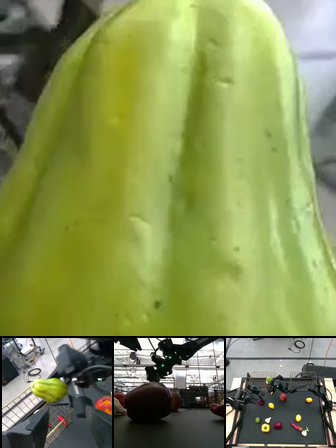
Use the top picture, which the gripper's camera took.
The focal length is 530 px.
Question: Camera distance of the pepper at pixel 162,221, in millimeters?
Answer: It's 73 millimeters away.

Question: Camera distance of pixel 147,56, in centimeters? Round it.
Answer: Its depth is about 8 centimeters.

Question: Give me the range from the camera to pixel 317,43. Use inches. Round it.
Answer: I'd say 150 inches.

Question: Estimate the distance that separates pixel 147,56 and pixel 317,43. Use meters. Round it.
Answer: Around 3.94 meters.

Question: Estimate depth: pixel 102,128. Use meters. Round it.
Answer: Maybe 0.08 meters.

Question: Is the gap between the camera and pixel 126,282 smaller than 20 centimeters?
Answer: yes

